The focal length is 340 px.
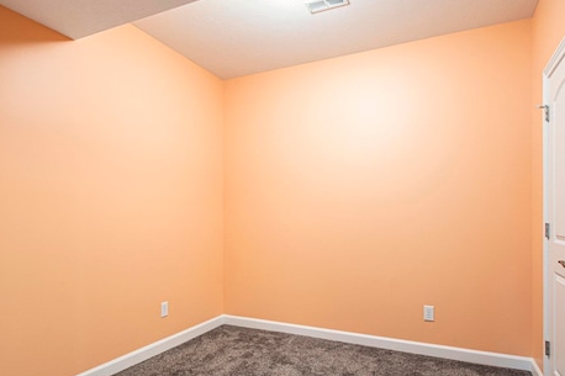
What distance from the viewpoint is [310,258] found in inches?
134

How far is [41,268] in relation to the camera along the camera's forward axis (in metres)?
2.13

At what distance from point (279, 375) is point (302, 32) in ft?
9.07

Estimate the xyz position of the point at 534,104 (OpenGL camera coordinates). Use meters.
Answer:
(1.89, 0.62, -2.54)

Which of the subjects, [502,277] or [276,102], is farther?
[276,102]

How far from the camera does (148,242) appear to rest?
290cm

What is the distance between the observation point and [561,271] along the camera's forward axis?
195 centimetres

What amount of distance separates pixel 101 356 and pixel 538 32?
13.0 ft

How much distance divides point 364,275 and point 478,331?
0.99m

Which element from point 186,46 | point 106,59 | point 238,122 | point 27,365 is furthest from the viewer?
point 238,122

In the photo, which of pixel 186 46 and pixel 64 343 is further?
pixel 186 46

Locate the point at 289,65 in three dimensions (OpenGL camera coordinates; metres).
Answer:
(0.07, 1.27, -3.57)

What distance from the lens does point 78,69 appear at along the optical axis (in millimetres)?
2401

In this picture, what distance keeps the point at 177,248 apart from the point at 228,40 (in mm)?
1964

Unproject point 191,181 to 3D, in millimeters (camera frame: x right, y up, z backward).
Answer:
(-921, 57, -3424)

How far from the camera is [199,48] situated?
3182 mm

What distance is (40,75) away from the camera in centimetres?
217

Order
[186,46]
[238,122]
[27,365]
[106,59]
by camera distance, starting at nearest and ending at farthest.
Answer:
[27,365] → [106,59] → [186,46] → [238,122]

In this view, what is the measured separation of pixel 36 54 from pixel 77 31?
29 centimetres

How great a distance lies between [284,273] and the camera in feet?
11.5

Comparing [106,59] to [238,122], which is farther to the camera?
[238,122]

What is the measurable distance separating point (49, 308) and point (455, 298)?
9.95 ft

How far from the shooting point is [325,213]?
3342 mm
